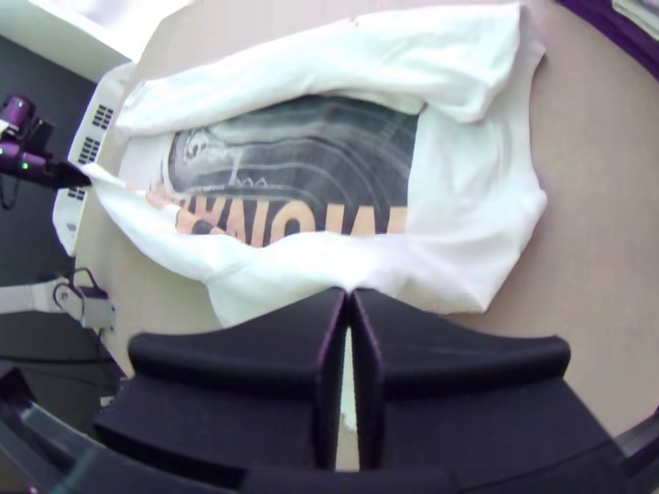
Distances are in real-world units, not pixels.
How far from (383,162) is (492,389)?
0.228m

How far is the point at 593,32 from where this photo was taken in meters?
0.157

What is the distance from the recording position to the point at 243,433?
0.113 feet

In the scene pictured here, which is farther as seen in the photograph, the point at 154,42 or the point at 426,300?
the point at 154,42

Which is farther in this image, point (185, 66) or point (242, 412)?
point (185, 66)

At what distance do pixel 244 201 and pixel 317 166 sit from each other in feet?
0.295

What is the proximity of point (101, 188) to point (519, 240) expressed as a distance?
20.37 inches

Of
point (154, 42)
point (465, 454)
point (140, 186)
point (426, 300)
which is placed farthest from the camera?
point (154, 42)

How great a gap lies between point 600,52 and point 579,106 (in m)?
0.072

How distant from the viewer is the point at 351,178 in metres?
0.260

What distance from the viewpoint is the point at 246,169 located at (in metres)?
0.320

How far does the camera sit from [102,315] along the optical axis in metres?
0.447

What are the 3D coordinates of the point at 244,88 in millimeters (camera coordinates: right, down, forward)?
(-96, -172, 306)

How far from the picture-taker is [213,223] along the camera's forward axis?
336mm

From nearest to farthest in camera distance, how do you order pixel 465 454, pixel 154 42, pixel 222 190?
pixel 465 454, pixel 222 190, pixel 154 42

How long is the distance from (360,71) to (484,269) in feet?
0.590

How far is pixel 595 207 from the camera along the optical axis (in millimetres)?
164

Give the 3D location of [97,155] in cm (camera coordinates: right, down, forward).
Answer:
(-59.0, -20.5, 60.8)

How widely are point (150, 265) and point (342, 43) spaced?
37.6cm

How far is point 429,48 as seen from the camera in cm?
19.7

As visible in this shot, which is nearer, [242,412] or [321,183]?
[242,412]

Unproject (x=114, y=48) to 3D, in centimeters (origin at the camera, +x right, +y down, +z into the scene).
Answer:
(-84.3, -71.2, 80.3)

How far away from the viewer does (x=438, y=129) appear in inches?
8.66
